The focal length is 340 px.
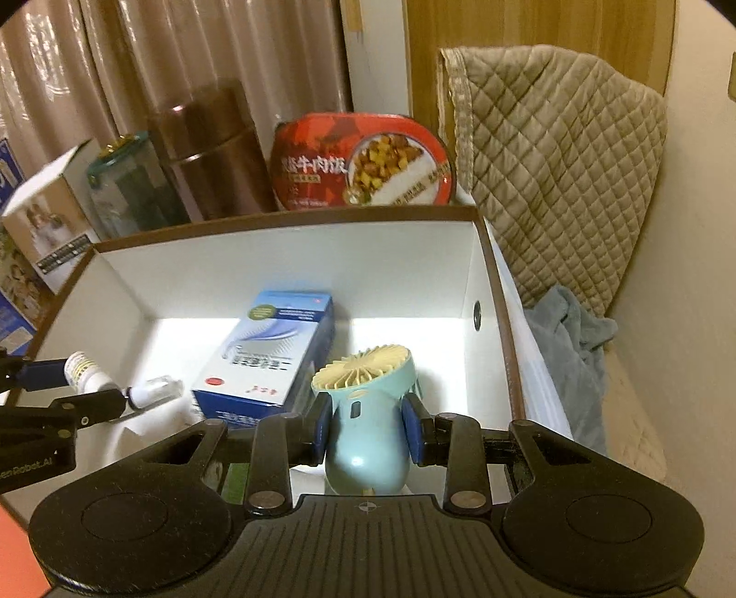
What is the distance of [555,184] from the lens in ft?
1.40

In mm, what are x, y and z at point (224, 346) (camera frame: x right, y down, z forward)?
(-99, 20, 225)

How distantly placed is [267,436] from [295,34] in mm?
1299

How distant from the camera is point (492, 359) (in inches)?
6.93

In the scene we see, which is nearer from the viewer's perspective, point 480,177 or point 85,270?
point 85,270

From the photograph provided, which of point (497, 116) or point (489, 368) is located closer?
point (489, 368)

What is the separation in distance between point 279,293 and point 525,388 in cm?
21.4

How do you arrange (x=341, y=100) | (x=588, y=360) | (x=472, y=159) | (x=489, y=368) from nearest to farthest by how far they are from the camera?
(x=489, y=368) → (x=472, y=159) → (x=588, y=360) → (x=341, y=100)

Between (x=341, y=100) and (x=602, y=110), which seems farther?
(x=341, y=100)

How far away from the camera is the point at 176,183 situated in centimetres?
31.0

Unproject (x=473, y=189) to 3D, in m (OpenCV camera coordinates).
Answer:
(0.140, -0.171, 0.420)

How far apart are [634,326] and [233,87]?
2.817 ft

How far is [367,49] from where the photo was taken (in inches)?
22.21

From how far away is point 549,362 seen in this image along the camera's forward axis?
42.4cm

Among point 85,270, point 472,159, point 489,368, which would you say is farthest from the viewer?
point 472,159

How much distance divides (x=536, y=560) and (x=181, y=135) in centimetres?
37.4

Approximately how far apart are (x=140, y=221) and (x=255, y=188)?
157mm

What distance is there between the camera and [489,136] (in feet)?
1.21

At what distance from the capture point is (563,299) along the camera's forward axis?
1.719 feet

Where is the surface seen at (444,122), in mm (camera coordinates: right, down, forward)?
(98, -252, 384)

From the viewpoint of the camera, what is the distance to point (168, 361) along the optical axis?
299 millimetres

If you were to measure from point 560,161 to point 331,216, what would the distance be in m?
0.38

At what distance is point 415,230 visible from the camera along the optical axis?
0.724 ft
